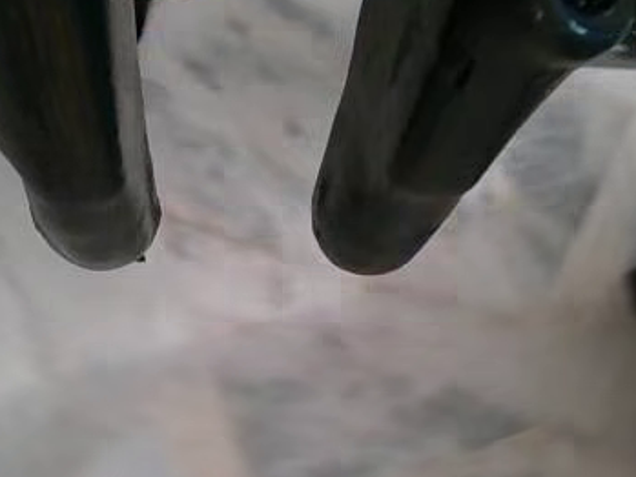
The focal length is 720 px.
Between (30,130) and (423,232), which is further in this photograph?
(423,232)

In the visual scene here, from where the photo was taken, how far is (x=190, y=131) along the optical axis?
639 mm

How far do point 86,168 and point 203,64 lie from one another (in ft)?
1.947

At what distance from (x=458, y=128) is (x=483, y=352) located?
0.736 m

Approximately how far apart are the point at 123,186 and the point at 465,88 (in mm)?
35

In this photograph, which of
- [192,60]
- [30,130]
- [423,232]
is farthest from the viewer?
[192,60]

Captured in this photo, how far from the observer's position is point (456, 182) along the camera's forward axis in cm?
7.7

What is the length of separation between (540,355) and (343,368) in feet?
0.749

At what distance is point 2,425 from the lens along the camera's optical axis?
0.609m

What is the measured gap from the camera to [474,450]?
2.550 ft

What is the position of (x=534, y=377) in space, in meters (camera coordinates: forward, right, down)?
(0.797, 0.230, 0.150)

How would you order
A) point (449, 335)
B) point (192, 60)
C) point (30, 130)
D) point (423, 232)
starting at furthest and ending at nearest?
1. point (449, 335)
2. point (192, 60)
3. point (423, 232)
4. point (30, 130)

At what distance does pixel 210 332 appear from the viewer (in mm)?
654

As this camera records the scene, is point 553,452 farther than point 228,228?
Yes

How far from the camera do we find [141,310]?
63.5 cm

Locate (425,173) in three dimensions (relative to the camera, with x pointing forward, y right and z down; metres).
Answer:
(0.075, 0.011, -0.006)

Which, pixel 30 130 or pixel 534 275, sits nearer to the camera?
pixel 30 130

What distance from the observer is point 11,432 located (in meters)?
0.612

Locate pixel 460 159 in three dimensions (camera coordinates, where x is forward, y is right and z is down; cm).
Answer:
(7.3, 1.4, -0.8)

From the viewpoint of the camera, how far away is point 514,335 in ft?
2.581

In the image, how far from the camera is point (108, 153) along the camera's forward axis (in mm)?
68

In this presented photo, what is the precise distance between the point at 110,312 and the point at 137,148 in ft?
1.904

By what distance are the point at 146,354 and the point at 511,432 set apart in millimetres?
404
